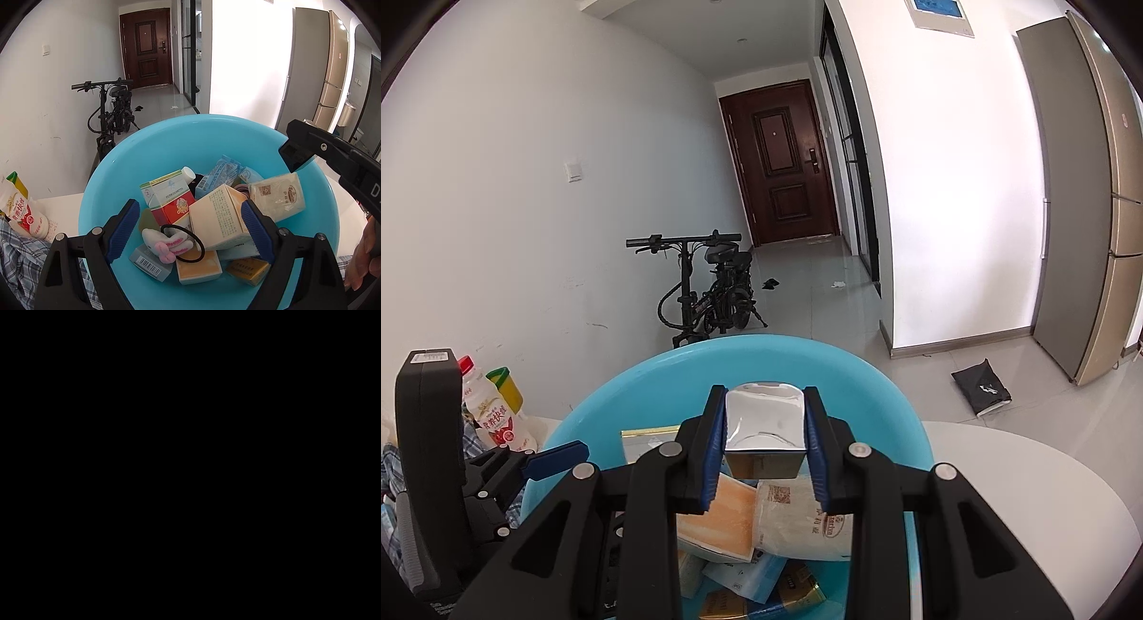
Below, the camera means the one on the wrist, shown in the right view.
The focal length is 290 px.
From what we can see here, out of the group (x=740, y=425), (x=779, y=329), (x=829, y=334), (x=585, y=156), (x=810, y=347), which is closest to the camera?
(x=740, y=425)

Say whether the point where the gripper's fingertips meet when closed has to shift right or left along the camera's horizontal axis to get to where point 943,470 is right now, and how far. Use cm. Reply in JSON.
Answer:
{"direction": "right", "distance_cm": 4.9}

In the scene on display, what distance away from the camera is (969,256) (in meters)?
1.12

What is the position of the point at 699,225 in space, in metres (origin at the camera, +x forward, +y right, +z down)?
(2.299, -0.506, -0.767)

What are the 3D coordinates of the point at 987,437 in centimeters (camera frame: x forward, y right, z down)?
(22.9, 24.8, 12.9)

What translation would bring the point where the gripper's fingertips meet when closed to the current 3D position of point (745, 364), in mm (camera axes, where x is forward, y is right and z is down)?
(157, -16, 8)

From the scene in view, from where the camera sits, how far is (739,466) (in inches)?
3.89

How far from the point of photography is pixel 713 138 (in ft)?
9.07

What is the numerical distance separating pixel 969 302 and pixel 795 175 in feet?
9.58

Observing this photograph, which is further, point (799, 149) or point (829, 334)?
point (799, 149)

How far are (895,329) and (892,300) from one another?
156 mm

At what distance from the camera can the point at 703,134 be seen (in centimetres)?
248.6

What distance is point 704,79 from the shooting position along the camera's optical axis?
2.57 m

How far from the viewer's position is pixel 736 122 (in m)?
3.20

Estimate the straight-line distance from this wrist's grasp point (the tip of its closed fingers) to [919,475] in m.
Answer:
0.08

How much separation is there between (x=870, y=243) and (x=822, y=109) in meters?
1.77

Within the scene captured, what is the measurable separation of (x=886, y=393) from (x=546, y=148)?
4.381 feet

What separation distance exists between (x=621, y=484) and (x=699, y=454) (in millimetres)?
24

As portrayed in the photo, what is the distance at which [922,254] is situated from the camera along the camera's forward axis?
1.17m

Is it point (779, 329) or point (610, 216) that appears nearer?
point (610, 216)

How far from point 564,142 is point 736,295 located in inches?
51.09

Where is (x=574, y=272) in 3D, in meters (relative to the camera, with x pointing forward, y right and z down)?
(1.007, -0.753, -0.186)

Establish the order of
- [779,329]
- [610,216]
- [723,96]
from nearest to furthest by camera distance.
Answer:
[610,216], [779,329], [723,96]

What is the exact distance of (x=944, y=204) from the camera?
3.376ft

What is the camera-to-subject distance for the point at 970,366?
47.85 inches

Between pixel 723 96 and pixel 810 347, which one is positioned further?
pixel 723 96

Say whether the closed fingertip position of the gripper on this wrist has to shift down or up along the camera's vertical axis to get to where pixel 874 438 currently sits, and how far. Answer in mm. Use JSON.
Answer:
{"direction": "down", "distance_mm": 47}
